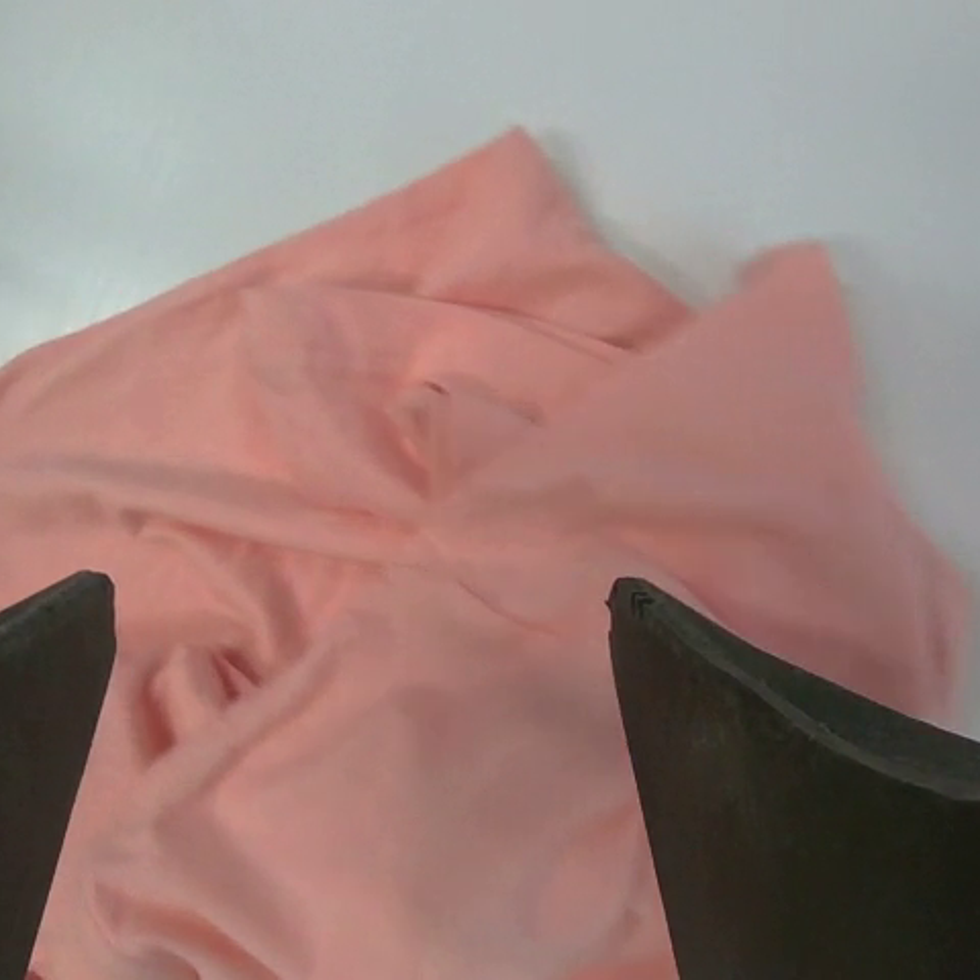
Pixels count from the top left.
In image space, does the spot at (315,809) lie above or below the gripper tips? below
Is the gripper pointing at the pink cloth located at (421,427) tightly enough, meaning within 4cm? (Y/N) N
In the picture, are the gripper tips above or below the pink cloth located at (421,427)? below
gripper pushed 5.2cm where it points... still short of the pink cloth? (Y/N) Y
